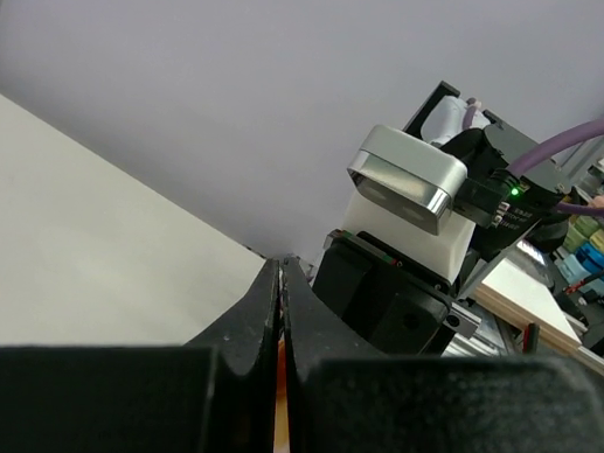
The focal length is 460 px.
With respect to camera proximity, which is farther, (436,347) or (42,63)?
(42,63)

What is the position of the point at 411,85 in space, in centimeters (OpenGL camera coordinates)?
(17.8, 22.9, -74.5)

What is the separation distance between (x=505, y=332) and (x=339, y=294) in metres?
1.058

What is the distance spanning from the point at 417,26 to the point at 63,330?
65.2 cm

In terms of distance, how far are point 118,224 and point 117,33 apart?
0.354 metres

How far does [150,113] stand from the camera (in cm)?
83.6

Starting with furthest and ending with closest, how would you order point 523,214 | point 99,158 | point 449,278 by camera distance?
point 99,158 > point 523,214 > point 449,278

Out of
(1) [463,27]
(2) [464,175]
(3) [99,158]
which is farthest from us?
(3) [99,158]

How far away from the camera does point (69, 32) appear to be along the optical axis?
798mm

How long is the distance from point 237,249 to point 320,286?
62.0 cm

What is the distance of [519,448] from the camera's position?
0.103ft

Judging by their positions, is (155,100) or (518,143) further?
(155,100)

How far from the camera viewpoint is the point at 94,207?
2.290 ft

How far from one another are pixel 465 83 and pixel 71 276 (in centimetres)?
64.5

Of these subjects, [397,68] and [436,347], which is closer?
[436,347]

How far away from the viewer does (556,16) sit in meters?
0.671

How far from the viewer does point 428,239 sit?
20.3cm

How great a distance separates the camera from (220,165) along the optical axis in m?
0.855

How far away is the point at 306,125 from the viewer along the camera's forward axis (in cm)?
79.9

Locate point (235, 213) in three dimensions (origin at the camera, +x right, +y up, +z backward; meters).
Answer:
(-0.130, 0.026, -0.891)

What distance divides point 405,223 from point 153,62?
72.8 centimetres

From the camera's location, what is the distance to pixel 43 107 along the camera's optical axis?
0.866 m

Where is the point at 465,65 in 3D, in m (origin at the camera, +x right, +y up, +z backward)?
(0.257, 0.253, -0.719)
